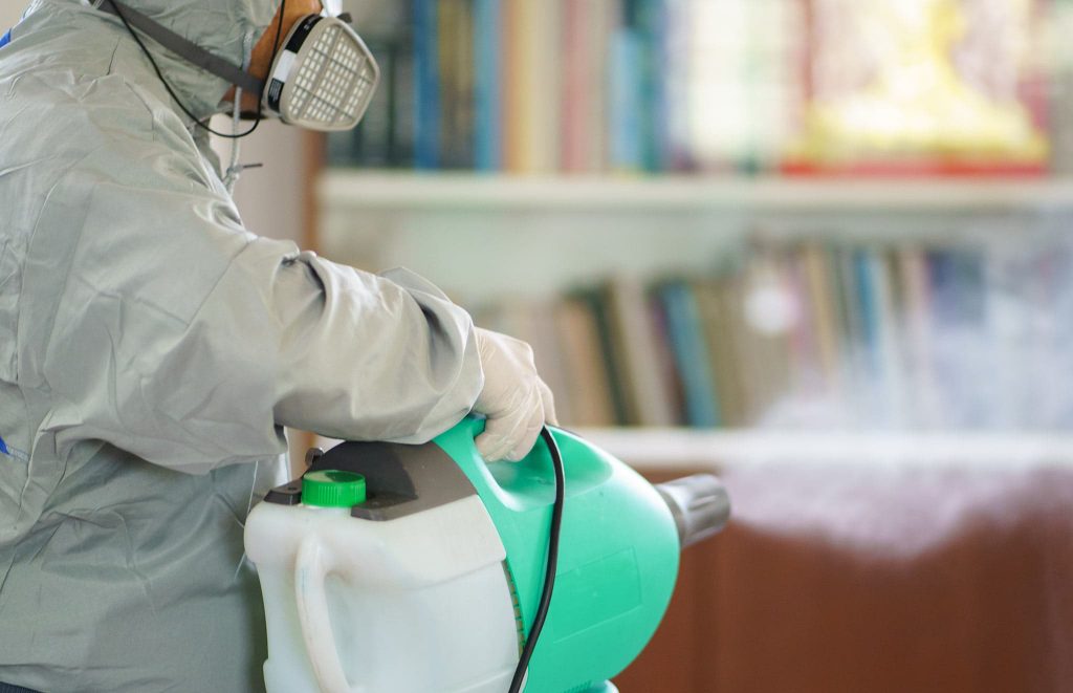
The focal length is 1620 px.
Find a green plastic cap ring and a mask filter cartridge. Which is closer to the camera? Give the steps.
Green plastic cap ring: at (332, 489), depth ≈ 118.8 cm
Mask filter cartridge: at (322, 77), depth ≈ 140.4 cm
Depths: 118.8 < 140.4
Answer: green plastic cap ring
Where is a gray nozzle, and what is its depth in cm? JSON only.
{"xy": [697, 506], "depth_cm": 148.1}
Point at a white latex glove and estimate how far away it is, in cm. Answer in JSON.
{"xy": [509, 398], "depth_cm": 128.7}
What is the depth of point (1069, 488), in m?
2.356
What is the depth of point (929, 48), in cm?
236.3
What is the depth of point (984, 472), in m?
2.357
